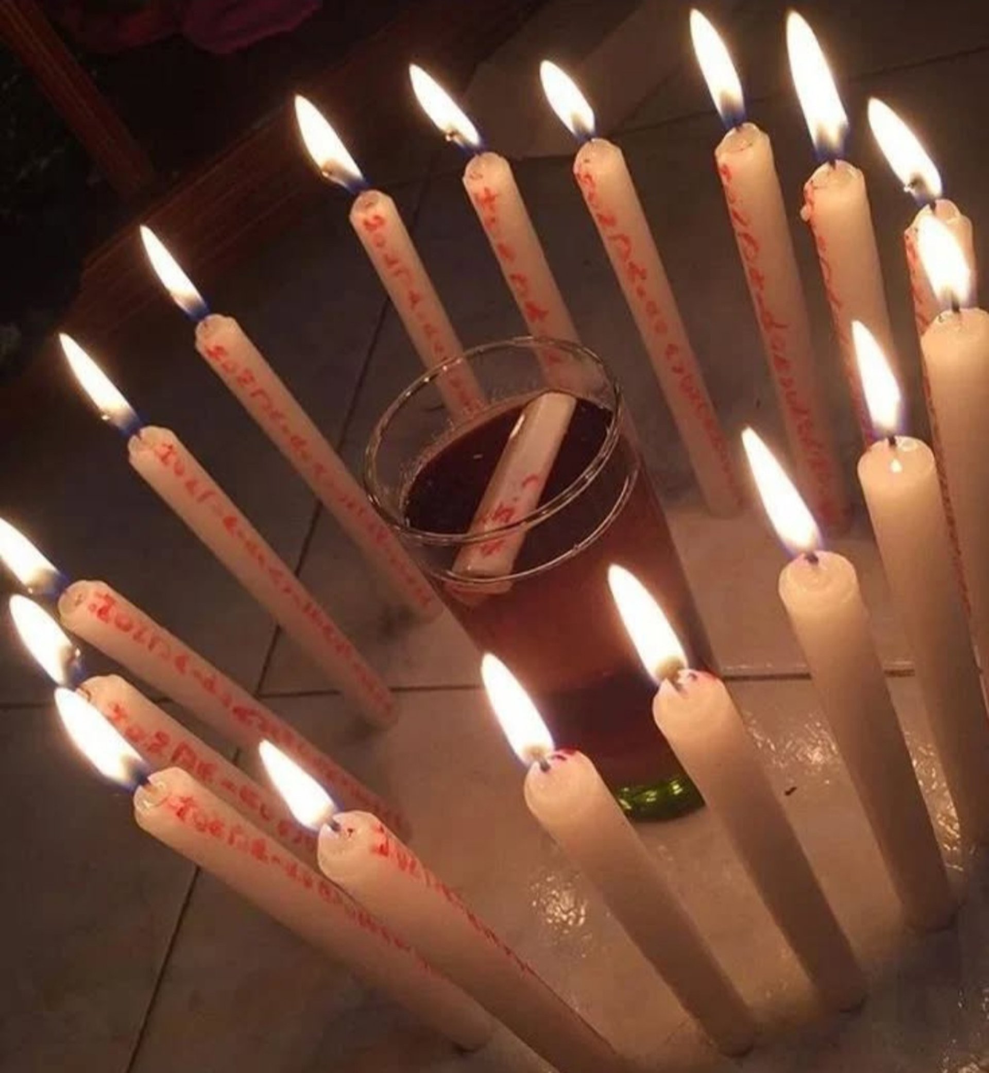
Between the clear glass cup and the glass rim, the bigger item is the clear glass cup.
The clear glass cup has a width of 67 mm.
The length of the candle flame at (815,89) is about 41 mm.
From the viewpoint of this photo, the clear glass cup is 607 mm away.
